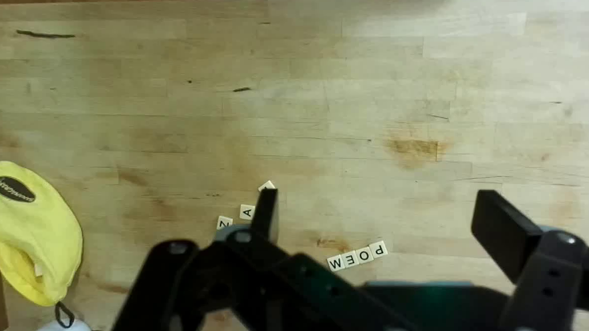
Seen from the camera, the aligned word seen at (x=353, y=258) lies at a depth of 453 mm.
Seen from the camera, the surface at (x=463, y=310) lies at a depth of 85 mm.
Seen from the camera, the surface at (x=242, y=176) lies at a depth of 464 mm.
Seen from the camera, the surface at (x=439, y=198) lies at a depth of 425 mm.
Seen from the camera, the surface at (x=174, y=235) lies at a depth of 497 mm.
Seen from the camera, the surface at (x=109, y=80) lies at a depth of 474 mm.
The camera is separated from the surface at (x=224, y=172) by 468 mm.
